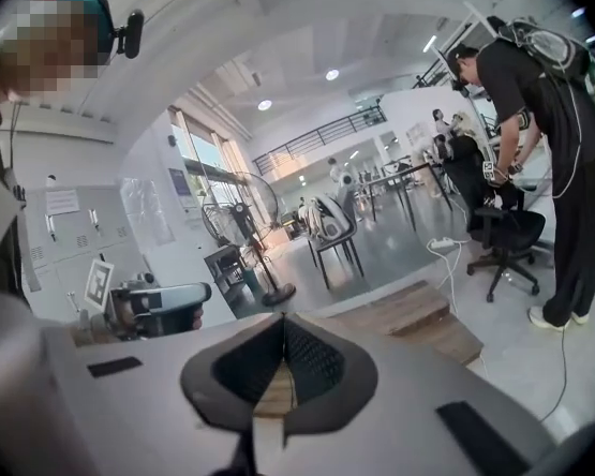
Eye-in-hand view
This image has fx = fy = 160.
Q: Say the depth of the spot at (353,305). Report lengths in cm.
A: 122.3 cm
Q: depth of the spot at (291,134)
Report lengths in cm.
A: 534.1 cm
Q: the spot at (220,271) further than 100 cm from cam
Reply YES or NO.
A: YES
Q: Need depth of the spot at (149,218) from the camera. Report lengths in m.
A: 1.106 m
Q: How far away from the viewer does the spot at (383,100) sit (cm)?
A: 439.3 cm
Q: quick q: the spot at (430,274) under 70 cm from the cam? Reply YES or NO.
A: NO
